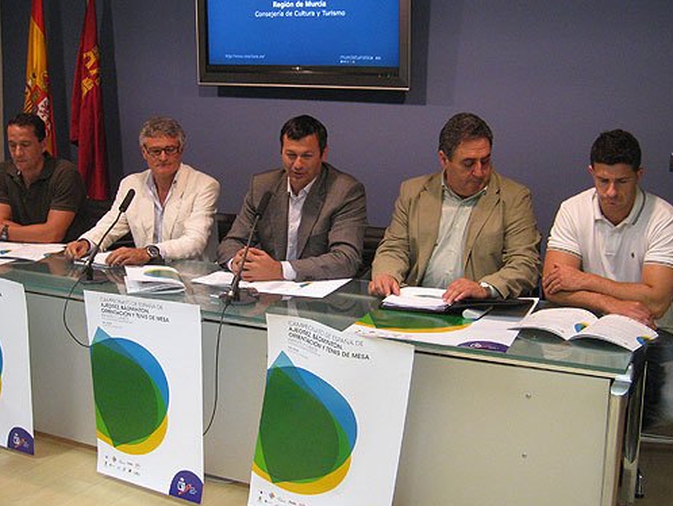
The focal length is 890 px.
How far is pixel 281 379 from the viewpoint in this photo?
2690 mm

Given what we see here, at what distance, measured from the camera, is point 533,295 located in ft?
10.8

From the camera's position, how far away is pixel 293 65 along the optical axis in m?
4.66

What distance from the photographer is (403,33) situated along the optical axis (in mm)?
4351

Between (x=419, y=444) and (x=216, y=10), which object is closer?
(x=419, y=444)

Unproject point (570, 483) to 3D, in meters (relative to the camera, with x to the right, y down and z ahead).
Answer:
(0.65, 0.64, 2.50)

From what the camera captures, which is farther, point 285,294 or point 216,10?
point 216,10

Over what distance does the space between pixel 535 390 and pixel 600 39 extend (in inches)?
86.4

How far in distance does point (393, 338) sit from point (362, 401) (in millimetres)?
214

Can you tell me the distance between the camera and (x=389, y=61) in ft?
14.5

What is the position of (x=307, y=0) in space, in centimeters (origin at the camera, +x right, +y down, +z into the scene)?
(-15, -129, 456)

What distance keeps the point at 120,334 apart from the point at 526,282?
4.53 feet

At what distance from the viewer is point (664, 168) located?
4038mm

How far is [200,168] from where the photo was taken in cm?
511

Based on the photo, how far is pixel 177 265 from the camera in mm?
3433

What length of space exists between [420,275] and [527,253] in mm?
408

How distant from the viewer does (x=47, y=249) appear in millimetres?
3686

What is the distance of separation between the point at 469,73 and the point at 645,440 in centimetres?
191

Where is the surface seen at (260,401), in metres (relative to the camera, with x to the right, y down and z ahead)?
(-0.25, 0.48, 2.93)

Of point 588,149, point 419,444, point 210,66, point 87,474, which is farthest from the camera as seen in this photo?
point 210,66

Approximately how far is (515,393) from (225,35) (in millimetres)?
2997

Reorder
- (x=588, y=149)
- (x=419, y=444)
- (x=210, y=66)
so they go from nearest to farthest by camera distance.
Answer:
(x=419, y=444)
(x=588, y=149)
(x=210, y=66)

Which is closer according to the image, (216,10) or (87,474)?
(87,474)
